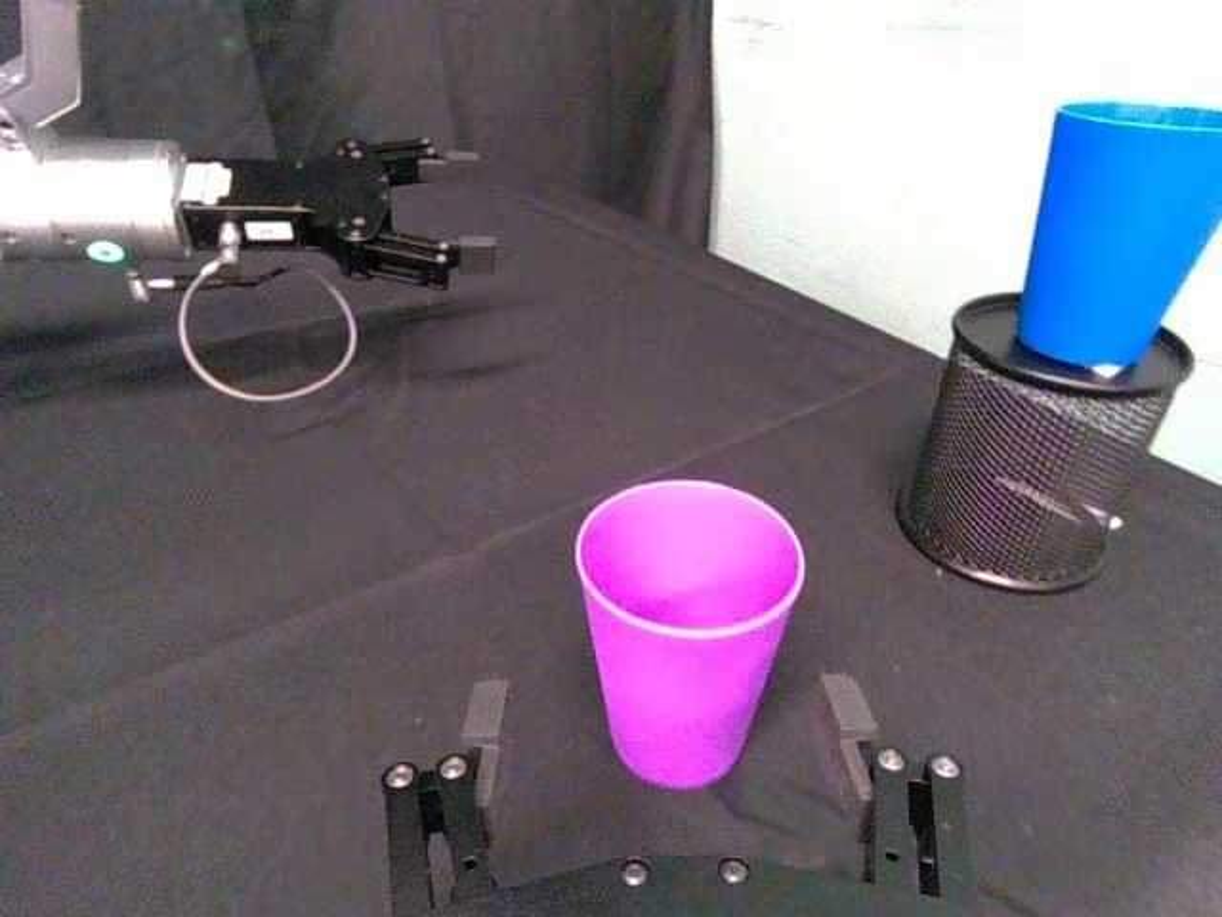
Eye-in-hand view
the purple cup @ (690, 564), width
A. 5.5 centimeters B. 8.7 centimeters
A. 5.5 centimeters

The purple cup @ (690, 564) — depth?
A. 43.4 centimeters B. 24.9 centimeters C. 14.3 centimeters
B. 24.9 centimeters

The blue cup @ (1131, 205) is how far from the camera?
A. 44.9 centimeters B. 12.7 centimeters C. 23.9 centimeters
C. 23.9 centimeters

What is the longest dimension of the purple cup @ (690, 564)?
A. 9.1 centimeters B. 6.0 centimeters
A. 9.1 centimeters

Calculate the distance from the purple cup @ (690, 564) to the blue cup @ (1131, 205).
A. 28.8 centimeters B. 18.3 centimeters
B. 18.3 centimeters

